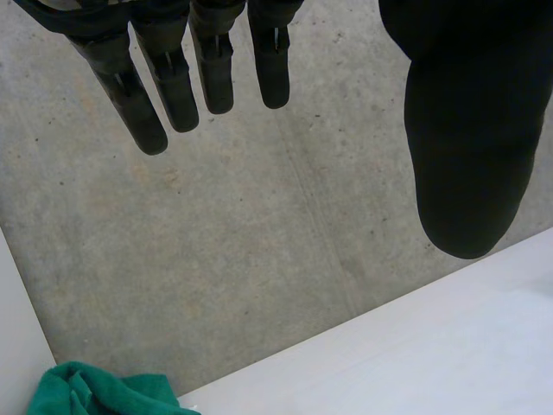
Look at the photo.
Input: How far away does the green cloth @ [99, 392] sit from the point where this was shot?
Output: 52.2 cm
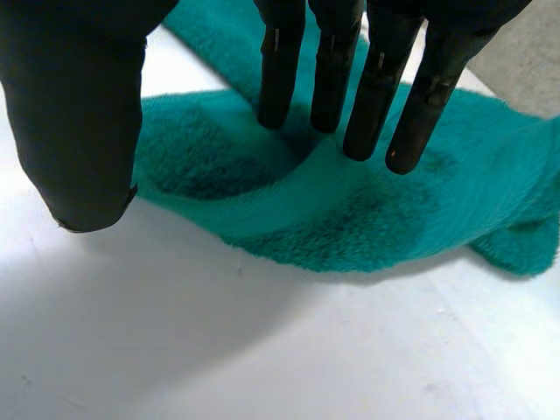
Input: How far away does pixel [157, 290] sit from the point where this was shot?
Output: 11.6 cm
